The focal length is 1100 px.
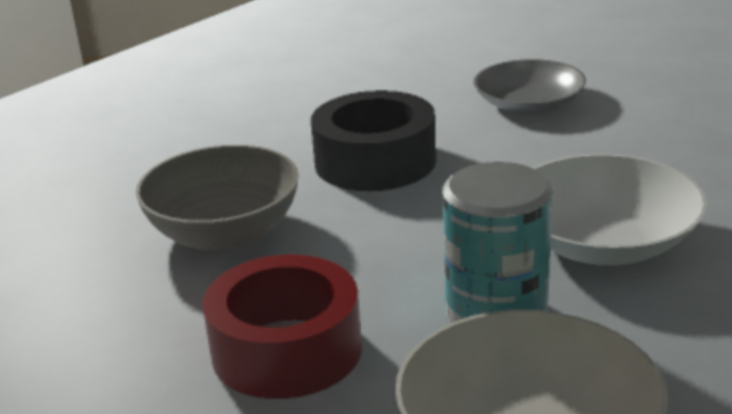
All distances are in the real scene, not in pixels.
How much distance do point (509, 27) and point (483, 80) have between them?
20.0 centimetres

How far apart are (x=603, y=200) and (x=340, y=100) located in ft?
0.882

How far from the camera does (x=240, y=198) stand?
0.969 meters

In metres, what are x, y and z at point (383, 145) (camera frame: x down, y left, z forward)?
(-0.054, -0.015, 0.963)

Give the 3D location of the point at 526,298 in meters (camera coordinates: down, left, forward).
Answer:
(0.063, -0.111, 0.761)

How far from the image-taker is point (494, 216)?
72.4 cm

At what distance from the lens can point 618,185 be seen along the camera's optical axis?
92.7 cm

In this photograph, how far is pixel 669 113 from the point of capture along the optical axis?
1086mm

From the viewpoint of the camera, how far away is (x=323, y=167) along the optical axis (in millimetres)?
999

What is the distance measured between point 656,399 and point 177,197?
18.25 inches

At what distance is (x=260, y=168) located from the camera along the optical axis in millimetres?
968

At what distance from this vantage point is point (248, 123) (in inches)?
44.35

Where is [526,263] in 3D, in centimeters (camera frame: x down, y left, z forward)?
(3.8, -10.8, 74.6)

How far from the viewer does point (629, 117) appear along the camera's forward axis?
3.559 feet

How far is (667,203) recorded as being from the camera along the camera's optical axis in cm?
89.7
